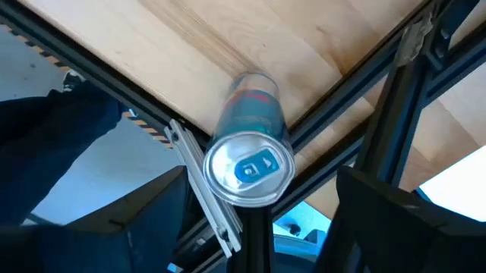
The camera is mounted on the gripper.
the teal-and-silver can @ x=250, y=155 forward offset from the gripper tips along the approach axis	25 mm
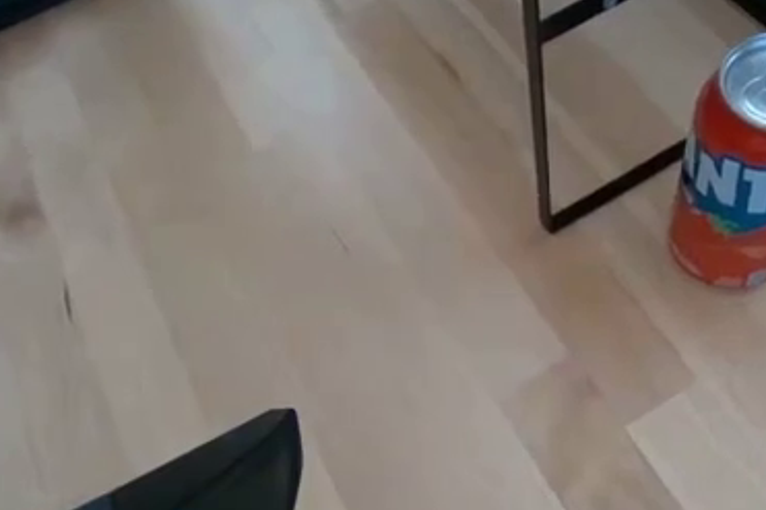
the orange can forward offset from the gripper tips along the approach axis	186 mm
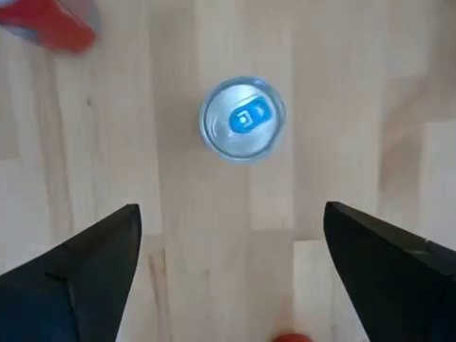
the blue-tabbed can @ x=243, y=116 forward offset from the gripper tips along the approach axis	85 mm
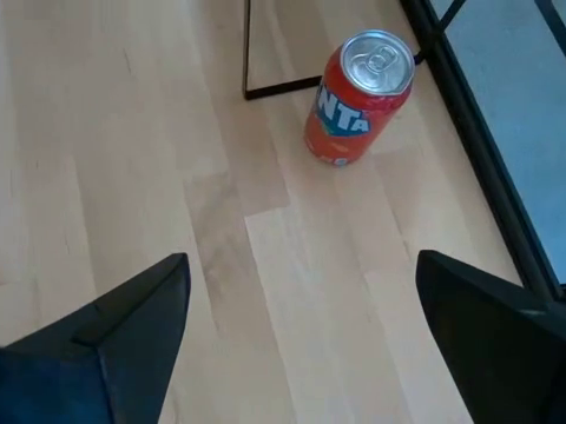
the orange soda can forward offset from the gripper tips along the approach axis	186 mm
